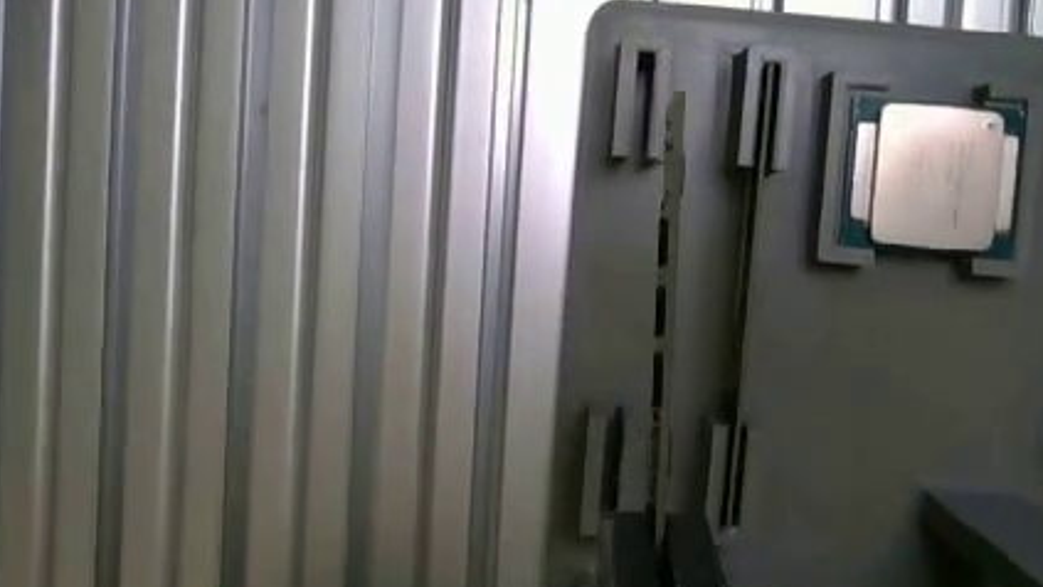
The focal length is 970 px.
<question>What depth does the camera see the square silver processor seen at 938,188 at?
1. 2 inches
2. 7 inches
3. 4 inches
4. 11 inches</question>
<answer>4. 11 inches</answer>
